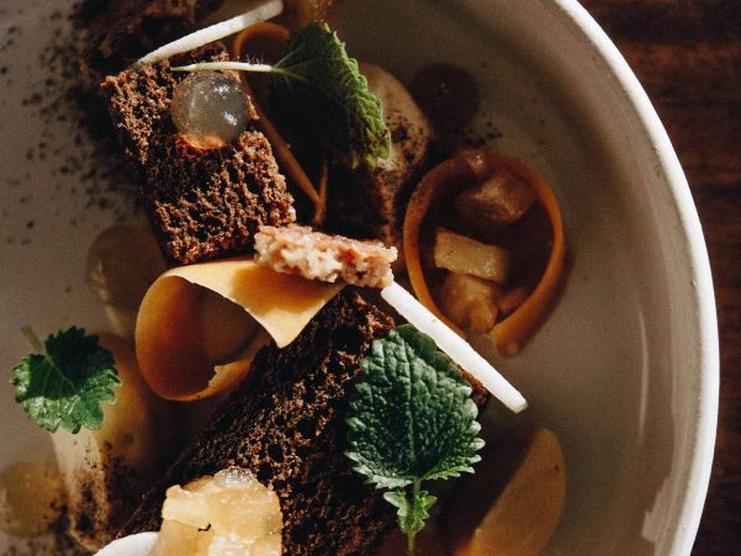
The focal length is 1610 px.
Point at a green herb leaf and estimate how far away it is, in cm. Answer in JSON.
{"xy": [412, 422], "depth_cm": 27.6}
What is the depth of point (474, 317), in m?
0.29
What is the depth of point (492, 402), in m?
0.29
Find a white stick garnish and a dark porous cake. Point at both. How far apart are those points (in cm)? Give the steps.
White stick garnish: pixel (218, 28), depth ≈ 28.1 cm
Dark porous cake: pixel (295, 462), depth ≈ 28.1 cm
Gap in the image plane ≈ 7.7 cm
Depth gap = 28.1 − 28.1 = 0.0 cm
Total distance = √(gap in the image plane² + depth gap²) = √(7.7² + 0.0²) = 7.7 cm
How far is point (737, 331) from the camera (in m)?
0.29
